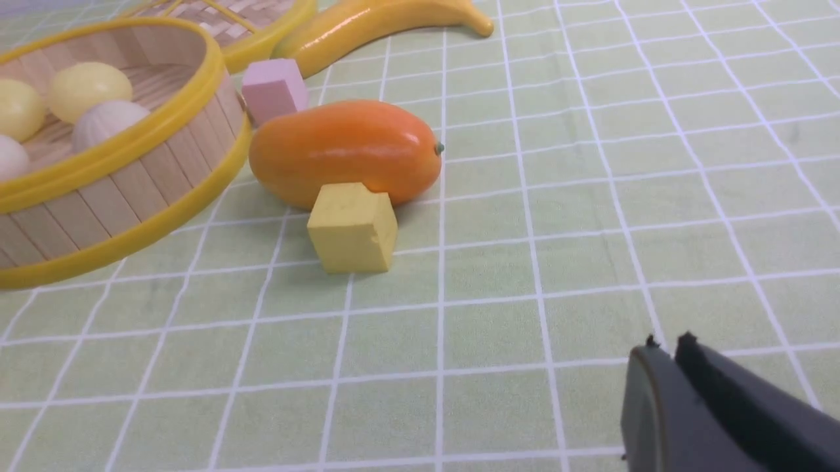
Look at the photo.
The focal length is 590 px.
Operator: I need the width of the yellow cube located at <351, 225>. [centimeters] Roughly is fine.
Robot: Around 5 cm, I'd say.
